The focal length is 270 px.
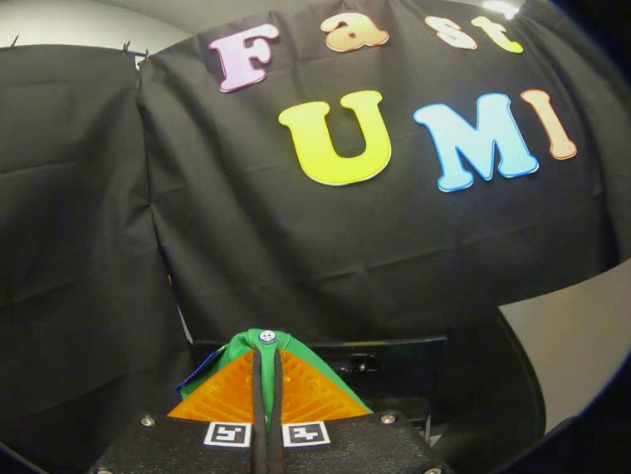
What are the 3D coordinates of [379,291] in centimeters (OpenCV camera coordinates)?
(19.6, 18.6, 79.6)

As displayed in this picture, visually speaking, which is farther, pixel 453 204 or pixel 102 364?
pixel 453 204

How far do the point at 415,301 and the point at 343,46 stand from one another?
0.996m

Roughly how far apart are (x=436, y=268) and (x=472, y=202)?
0.252m

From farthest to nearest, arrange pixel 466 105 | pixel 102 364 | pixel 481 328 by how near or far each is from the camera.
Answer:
pixel 481 328 → pixel 466 105 → pixel 102 364

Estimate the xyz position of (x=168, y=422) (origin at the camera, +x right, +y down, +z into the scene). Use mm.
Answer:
(-46, 73, 61)

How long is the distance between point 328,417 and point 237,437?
37mm

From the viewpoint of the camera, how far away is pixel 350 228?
0.795 m

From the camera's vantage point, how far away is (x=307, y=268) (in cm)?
80.7

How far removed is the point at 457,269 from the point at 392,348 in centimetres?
58.3

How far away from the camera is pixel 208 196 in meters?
0.769

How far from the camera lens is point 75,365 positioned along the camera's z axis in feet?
1.288

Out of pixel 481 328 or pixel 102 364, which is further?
pixel 481 328

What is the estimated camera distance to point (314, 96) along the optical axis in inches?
30.41

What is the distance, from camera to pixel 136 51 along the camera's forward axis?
0.833 m

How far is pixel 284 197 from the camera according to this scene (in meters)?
0.795

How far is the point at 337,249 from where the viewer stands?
79.9 centimetres

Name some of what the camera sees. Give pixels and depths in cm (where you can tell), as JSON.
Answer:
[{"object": "green garment", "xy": [266, 346]}, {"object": "dark structure", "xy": [398, 362], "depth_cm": 28.7}]
